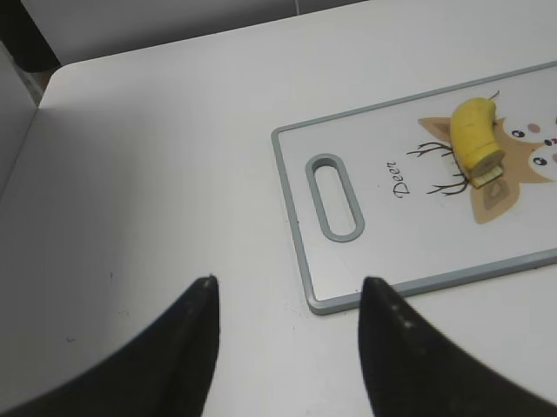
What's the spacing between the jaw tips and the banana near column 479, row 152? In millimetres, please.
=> 321 mm.
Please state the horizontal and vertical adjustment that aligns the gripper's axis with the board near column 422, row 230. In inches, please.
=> Move 4.7 in to the right and 3.4 in down.
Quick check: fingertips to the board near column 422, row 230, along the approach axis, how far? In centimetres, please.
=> It's 23.7 cm.
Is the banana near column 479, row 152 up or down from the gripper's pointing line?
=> Move the gripper down.
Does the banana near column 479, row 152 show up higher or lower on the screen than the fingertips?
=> In the frame, the banana near column 479, row 152 appears higher than the fingertips.
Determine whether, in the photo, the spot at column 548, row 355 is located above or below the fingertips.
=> In the photo, the spot at column 548, row 355 is below the fingertips.
